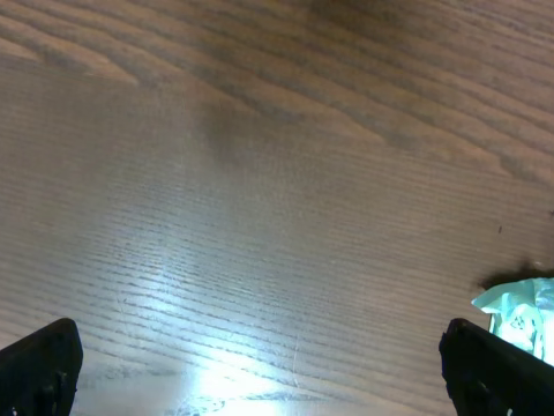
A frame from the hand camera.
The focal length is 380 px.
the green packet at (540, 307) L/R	right
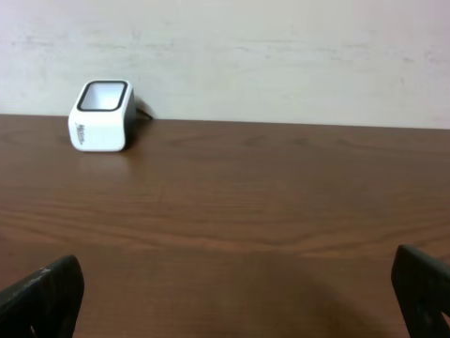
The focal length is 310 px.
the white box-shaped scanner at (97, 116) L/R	left
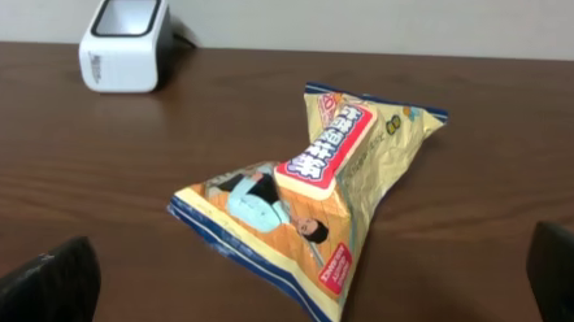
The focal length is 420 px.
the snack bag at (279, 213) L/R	left
